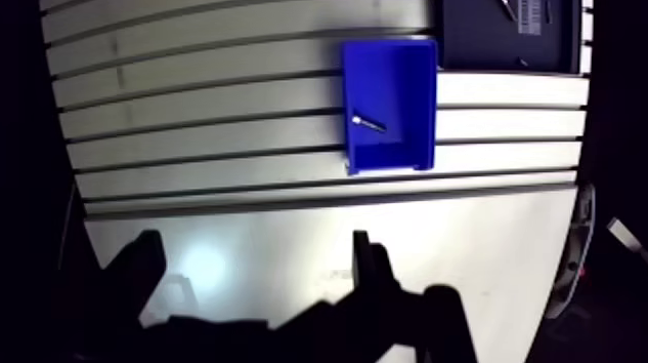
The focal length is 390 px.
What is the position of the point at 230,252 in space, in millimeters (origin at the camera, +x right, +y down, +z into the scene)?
(-139, 105, 567)

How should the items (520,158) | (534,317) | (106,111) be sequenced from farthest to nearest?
(534,317) > (520,158) > (106,111)

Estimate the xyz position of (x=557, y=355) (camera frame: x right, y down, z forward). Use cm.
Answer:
(151.1, 110.9, 202.4)

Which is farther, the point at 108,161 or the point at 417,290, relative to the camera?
the point at 417,290

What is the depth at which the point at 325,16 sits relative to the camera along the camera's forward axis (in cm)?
45.0

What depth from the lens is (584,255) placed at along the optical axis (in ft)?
1.844

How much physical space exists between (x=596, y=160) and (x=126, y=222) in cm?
188.6

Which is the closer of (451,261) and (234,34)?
(234,34)

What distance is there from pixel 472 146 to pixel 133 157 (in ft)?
1.573

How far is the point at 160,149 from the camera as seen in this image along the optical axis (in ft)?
1.681

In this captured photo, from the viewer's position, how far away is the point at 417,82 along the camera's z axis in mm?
458

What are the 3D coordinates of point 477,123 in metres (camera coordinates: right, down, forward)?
(0.210, -0.080, 0.507)

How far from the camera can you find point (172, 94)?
1.582 ft

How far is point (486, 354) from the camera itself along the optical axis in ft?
2.223

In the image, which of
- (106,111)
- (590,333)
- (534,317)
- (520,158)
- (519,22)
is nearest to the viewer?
(519,22)

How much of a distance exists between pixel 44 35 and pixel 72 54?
6.3cm

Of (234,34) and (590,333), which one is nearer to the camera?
(234,34)

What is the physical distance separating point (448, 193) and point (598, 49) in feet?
4.657

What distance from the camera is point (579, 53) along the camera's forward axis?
17.18 inches

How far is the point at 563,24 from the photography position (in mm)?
441

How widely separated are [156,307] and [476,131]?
1.923 ft

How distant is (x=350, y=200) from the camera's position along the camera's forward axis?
0.545m

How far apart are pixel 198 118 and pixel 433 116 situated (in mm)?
298
